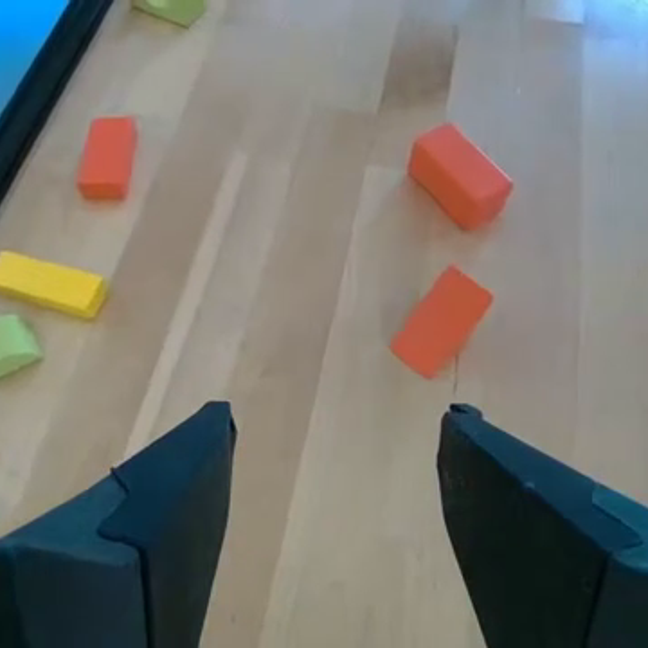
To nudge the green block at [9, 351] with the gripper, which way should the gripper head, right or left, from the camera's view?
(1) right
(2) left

2

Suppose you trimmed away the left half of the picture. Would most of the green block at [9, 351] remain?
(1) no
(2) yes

1

